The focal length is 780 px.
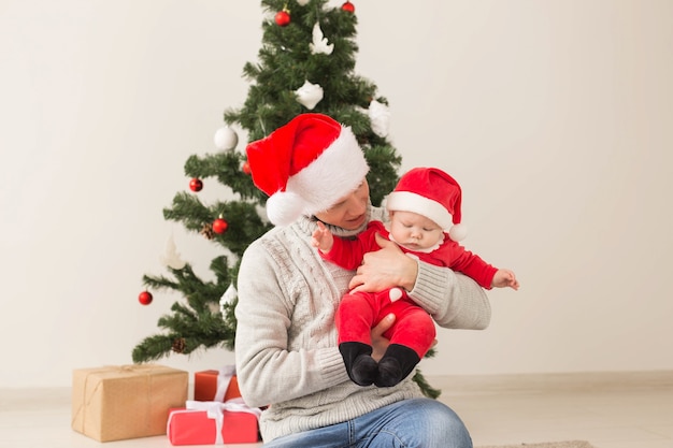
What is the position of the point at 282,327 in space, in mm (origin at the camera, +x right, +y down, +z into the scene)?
(-111, 212, 1594)

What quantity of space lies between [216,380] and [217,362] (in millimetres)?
464

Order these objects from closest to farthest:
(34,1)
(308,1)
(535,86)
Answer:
(308,1)
(34,1)
(535,86)

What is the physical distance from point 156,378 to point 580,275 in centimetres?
214

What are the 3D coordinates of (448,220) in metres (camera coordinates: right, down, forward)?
(0.25, -0.01, 1.74)

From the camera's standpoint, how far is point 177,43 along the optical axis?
10.8 ft

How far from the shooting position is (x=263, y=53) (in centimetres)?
269

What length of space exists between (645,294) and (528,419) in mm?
1186

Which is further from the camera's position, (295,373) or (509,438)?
(509,438)

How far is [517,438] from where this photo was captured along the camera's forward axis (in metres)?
2.79

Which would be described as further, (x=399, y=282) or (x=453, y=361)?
(x=453, y=361)

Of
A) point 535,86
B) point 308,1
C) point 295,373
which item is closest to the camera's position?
point 295,373

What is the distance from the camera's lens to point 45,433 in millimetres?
2732

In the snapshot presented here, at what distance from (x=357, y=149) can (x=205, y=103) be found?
1.75 metres

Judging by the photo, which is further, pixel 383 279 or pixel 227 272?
pixel 227 272

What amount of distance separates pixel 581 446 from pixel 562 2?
218 centimetres

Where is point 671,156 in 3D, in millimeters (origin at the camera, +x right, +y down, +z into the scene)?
(1695, -343, 3934)

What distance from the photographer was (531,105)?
3750 millimetres

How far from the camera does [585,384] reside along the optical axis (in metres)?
3.80

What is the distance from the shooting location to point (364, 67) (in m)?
3.51

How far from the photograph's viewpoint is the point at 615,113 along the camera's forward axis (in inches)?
152

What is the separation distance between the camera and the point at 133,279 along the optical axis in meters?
3.23

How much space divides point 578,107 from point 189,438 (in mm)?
2438
